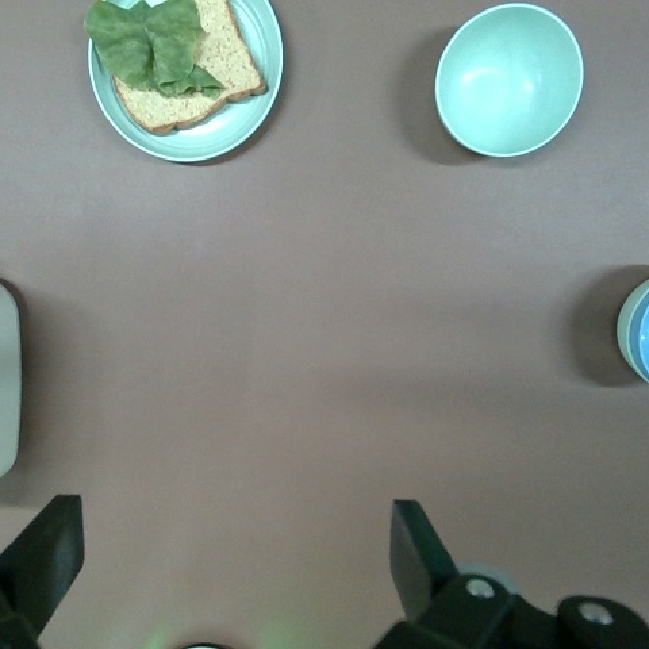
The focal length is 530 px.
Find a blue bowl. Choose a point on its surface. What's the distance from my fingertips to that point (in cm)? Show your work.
Where the fingertips would meet: at (237, 528), depth ~ 16.4 cm
Blue bowl: at (511, 70), depth ~ 52.1 cm
Forward = object depth - fingertip depth = 52.1 - 16.4 = 35.7 cm
Right of the fingertips ~ 25.2 cm
Down from the fingertips ~ -32.3 cm
Distance = sqrt(forward**2 + right**2 + down**2) = sqrt(35.7**2 + 25.2**2 + (-32.3)**2) = 54.3 cm
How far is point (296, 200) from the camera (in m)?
0.569
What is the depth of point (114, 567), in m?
0.669
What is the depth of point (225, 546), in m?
0.653
